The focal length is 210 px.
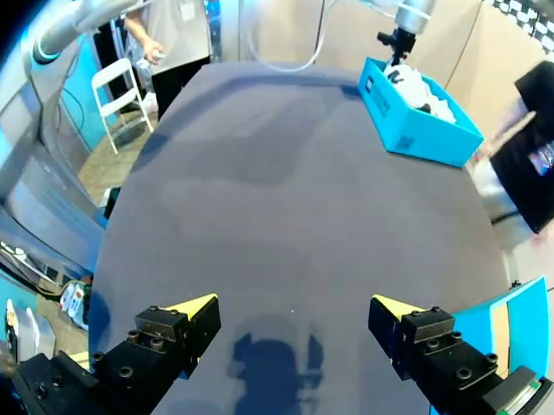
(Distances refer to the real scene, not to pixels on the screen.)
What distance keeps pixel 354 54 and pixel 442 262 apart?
1843mm

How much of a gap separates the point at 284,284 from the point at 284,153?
0.916 feet

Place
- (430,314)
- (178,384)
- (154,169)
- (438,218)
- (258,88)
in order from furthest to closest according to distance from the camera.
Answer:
(258,88) → (154,169) → (438,218) → (178,384) → (430,314)

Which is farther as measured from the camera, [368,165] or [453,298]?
[368,165]

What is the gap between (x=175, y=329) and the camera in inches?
2.59

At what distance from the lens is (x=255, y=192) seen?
1.304 ft

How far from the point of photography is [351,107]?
58.3 cm

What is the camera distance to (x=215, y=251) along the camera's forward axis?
33.5 cm

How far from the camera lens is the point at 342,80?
2.291 ft

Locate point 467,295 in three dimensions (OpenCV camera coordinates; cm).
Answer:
(39.0, 17.8, 27.5)

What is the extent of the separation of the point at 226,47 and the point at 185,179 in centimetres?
211.7

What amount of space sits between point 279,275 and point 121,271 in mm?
299

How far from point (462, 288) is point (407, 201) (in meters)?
0.231

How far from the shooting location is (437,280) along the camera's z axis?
0.984ft

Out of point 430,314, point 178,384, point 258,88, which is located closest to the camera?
point 430,314

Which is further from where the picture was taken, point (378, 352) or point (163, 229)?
point (163, 229)

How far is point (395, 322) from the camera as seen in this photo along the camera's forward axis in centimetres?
7.2

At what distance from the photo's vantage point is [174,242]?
0.340 m

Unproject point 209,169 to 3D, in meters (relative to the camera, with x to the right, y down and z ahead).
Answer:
(-0.143, -0.082, 0.429)

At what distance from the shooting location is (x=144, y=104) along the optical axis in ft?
6.021

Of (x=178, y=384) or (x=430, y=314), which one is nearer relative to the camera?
(x=430, y=314)

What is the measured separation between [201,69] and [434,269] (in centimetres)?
107.7

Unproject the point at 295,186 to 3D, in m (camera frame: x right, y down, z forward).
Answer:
(0.034, -0.041, 0.406)
